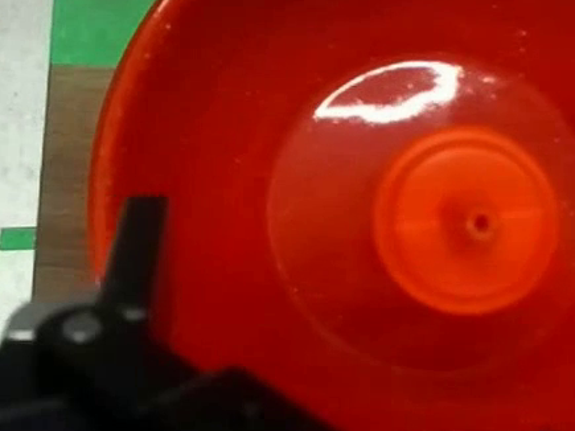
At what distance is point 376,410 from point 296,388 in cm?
2.2

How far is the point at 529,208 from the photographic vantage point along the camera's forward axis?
0.883ft

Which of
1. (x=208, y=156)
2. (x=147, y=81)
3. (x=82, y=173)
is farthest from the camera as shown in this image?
(x=82, y=173)

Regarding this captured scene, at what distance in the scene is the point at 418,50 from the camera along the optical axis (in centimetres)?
27.4

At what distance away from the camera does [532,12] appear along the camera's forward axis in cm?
25.3

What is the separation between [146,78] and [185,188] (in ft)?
0.11

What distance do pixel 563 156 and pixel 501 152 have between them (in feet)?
0.05

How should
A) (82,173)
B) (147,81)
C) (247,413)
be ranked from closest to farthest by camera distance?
(247,413) → (147,81) → (82,173)

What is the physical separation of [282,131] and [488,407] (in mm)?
93

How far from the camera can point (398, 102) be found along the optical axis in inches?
10.85

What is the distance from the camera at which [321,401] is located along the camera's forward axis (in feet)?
0.85

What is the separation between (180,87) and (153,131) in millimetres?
14

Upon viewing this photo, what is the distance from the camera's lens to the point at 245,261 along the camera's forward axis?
0.883ft

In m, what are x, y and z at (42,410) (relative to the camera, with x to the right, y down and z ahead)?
(-0.027, 0.022, 0.111)

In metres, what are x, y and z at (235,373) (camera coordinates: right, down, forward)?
(-0.005, 0.016, 0.099)

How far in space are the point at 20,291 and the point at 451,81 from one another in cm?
85.3

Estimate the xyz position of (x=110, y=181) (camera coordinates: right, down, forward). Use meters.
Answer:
(-0.043, -0.008, 0.235)

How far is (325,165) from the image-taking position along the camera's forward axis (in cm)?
27.7

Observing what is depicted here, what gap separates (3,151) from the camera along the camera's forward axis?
41.37 inches

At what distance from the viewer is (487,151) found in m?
0.27

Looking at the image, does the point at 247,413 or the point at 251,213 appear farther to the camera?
the point at 251,213

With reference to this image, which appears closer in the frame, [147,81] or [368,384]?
[147,81]

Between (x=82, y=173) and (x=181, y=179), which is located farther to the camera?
(x=82, y=173)
